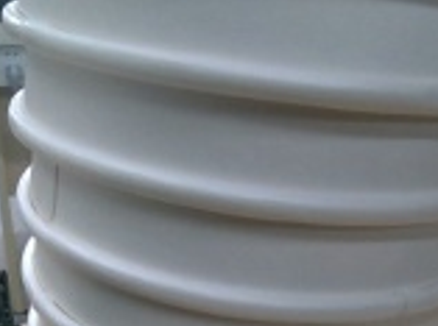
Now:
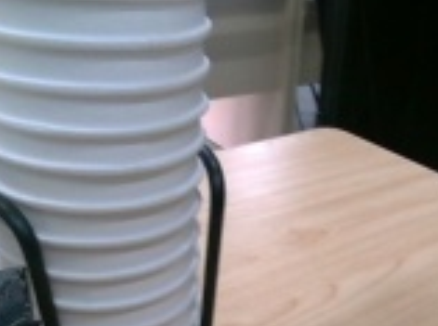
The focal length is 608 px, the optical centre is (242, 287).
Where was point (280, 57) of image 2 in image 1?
hidden
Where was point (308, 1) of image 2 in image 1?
hidden
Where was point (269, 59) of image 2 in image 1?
hidden
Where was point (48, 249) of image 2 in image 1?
out of view
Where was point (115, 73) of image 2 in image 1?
out of view
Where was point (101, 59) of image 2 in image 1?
out of view
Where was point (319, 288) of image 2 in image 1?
out of view
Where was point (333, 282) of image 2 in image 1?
out of view
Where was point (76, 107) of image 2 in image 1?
out of view
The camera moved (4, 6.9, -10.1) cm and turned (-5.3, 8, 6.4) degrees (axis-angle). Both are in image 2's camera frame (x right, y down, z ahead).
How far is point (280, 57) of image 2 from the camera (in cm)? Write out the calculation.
In image 1: hidden, so can't triangulate
Estimated depth: about 194.2 cm
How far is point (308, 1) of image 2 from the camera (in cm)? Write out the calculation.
In image 1: hidden, so can't triangulate
Estimated depth: about 184.4 cm
